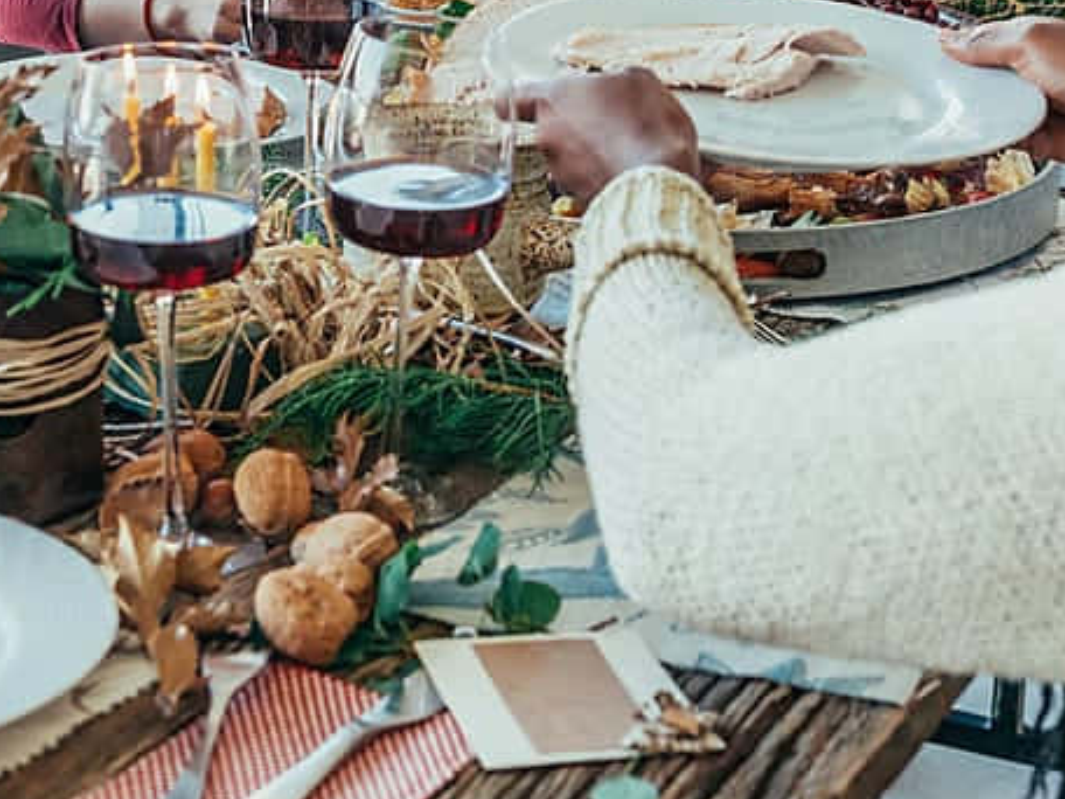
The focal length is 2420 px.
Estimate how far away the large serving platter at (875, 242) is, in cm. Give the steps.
Edges: (740, 273), (1059, 213)
Real span ≈ 20.4 cm
Span in the image = sqrt((1059 - 740)^2 + (273 - 213)^2) = 325 px
Distance = focal length * real span / span in the image = 2420 * 20.4 / 325 = 151.9 cm
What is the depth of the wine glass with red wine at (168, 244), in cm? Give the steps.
Edges: (168, 44), (168, 536)
Real span ≈ 22.5 cm
Span in the image = 536 - 44 = 492 px
Distance = focal length * real span / span in the image = 2420 * 22.5 / 492 = 110.7 cm
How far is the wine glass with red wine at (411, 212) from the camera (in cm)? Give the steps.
Edges: (459, 80), (386, 446)
Real span ≈ 18.3 cm
Span in the image = sqrt((459 - 386)^2 + (446 - 80)^2) = 373 px
Distance = focal length * real span / span in the image = 2420 * 18.3 / 373 = 118.7 cm
